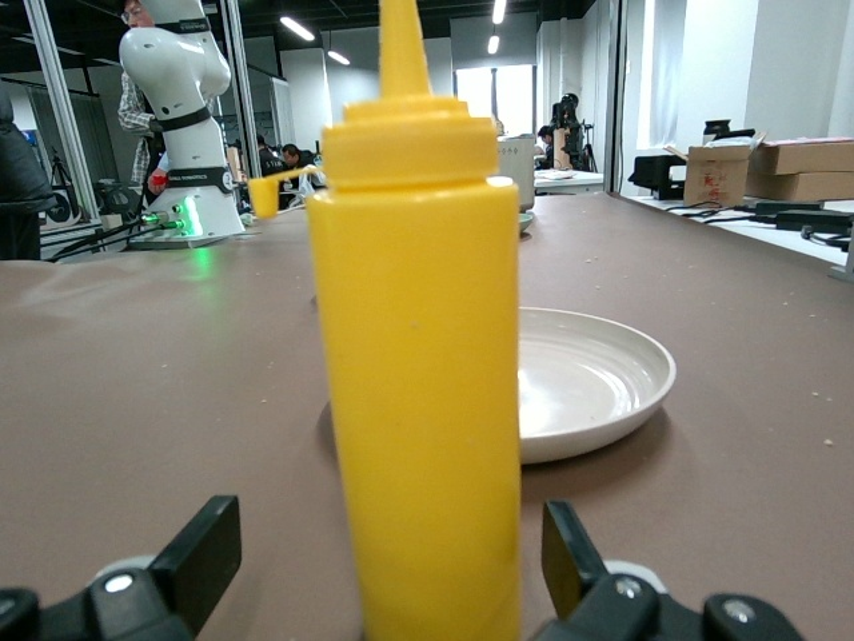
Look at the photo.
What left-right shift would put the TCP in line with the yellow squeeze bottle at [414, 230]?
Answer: Close to 0.3 in to the right.
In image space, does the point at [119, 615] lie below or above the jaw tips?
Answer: In the picture, the point at [119, 615] is below the jaw tips.
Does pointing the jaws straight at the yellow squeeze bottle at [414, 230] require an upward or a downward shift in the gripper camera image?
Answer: Go up to aim at the yellow squeeze bottle at [414, 230].
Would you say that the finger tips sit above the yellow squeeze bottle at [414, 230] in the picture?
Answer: No.
